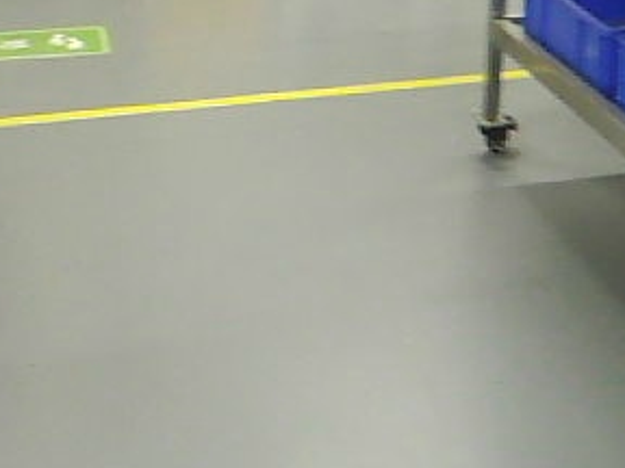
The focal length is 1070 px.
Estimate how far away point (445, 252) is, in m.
2.470
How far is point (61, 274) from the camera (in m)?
2.314
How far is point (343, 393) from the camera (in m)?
1.999
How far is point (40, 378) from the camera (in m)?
2.076
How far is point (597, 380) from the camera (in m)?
2.078
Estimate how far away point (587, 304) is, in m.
2.249
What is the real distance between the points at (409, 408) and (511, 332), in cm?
33.1
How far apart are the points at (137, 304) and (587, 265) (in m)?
1.016
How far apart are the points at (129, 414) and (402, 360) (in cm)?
54.6
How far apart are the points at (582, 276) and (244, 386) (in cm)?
81.2
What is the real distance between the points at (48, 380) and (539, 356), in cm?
94.9
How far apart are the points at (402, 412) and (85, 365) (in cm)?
62.8
